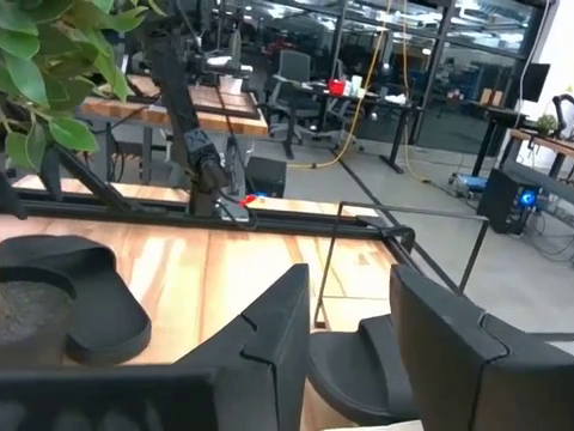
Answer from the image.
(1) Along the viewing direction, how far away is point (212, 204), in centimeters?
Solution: About 75.2 cm.
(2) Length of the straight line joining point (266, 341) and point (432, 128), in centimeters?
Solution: Approximately 560.7 cm.
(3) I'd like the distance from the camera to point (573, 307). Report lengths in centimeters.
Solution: 234.2 cm from the camera.
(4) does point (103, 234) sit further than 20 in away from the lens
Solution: Yes
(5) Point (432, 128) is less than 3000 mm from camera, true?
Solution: No
